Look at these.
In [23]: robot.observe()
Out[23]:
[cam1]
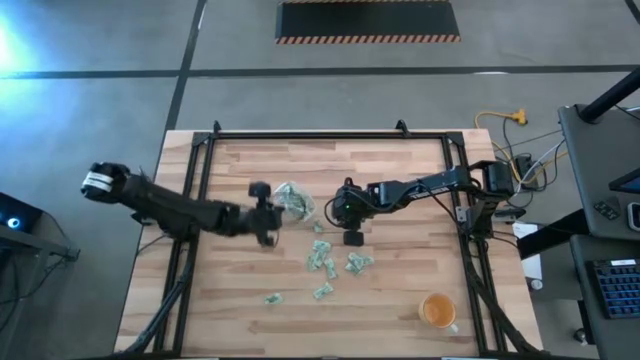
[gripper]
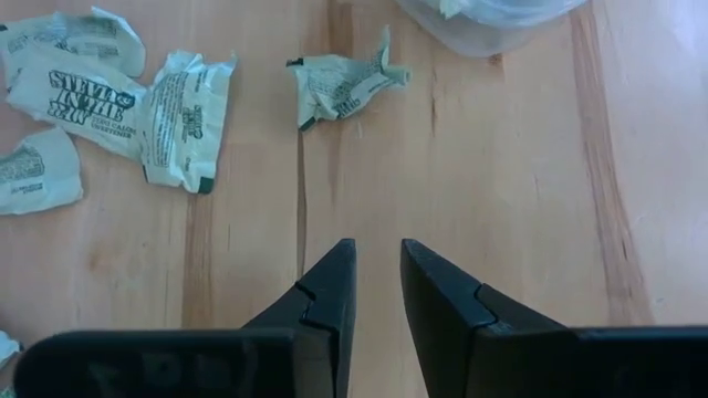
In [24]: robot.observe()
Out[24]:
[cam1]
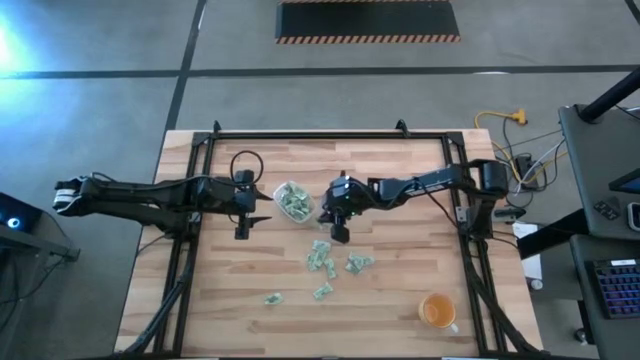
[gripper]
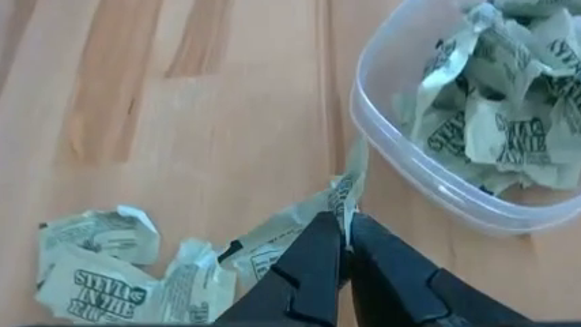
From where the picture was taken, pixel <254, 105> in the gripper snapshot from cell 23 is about 14.7 cm away.
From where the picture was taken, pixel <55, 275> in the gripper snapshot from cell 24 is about 18.3 cm away.
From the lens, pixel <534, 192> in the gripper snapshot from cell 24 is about 17.0 cm away.
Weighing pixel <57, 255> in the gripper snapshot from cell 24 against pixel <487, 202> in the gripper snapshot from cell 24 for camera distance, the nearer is pixel <487, 202> in the gripper snapshot from cell 24.
